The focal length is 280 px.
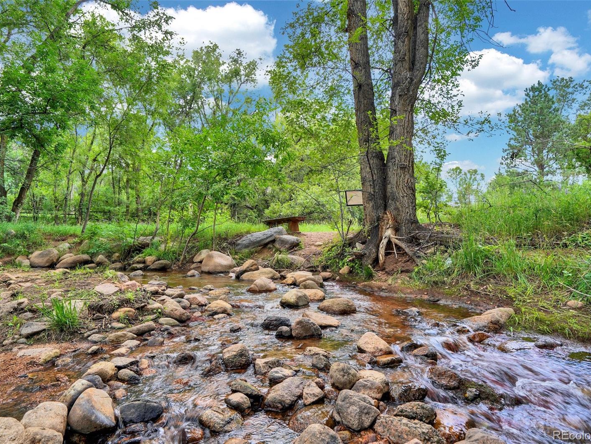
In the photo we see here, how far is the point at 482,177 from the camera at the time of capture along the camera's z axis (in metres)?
14.3

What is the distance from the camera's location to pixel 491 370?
2488mm

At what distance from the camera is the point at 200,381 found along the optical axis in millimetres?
2343

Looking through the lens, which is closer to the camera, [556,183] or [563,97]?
[556,183]

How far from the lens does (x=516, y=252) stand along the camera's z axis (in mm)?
4416

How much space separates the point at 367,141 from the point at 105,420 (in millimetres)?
6694

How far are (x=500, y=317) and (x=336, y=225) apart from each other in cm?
475

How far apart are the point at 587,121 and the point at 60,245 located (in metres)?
15.0

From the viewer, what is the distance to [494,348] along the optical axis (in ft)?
9.52

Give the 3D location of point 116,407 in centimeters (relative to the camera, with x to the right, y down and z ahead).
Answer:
(-128, 132, 194)

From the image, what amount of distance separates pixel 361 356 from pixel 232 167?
6.96 m

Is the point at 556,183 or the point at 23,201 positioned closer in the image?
the point at 556,183

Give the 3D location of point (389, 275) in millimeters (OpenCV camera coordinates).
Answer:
(1979, 1117, 5942)

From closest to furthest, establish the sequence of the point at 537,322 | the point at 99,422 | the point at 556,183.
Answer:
the point at 99,422
the point at 537,322
the point at 556,183

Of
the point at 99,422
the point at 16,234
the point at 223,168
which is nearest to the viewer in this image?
the point at 99,422

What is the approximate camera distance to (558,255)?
415 centimetres

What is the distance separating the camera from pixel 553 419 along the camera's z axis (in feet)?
6.33

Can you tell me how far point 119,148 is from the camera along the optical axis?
1286 cm

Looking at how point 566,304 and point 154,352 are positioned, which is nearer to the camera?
point 154,352

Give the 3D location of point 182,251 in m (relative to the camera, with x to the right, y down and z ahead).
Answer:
(-3.97, 1.03, 9.61)

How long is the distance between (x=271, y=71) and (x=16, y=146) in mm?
16339

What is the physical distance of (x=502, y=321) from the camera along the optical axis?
11.3 ft

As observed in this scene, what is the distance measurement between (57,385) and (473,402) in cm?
326
